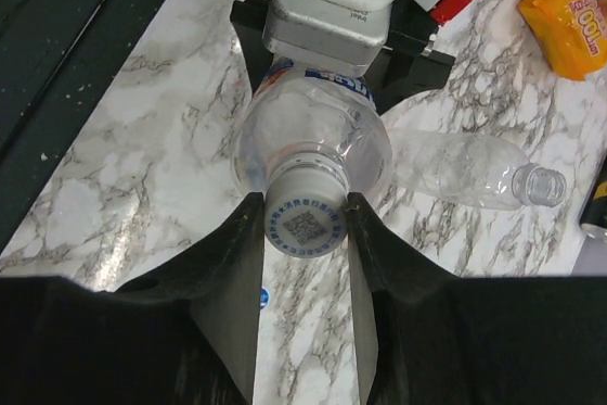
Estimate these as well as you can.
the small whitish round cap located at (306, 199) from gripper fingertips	1.5 centimetres
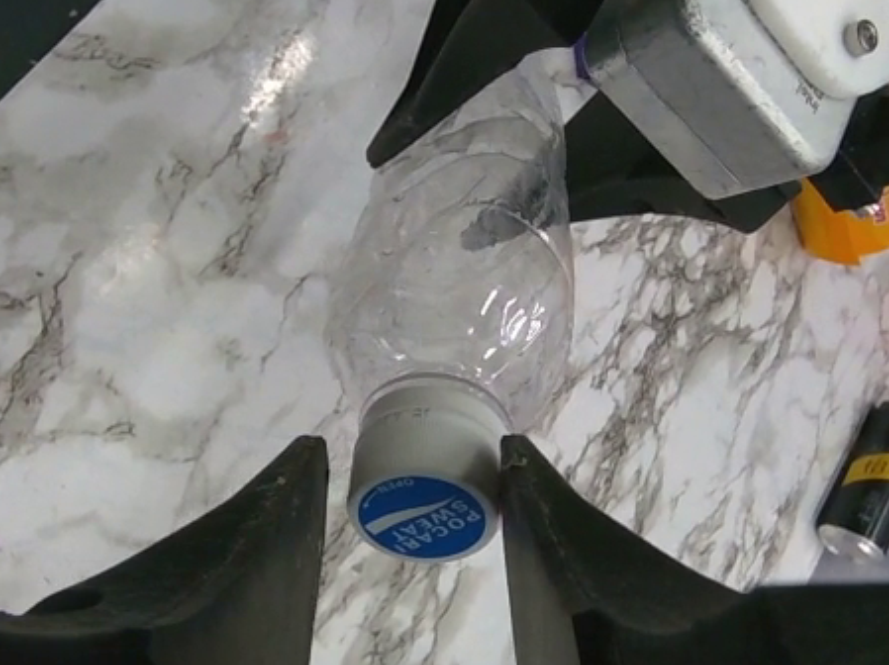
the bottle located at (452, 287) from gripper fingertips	4.0 centimetres
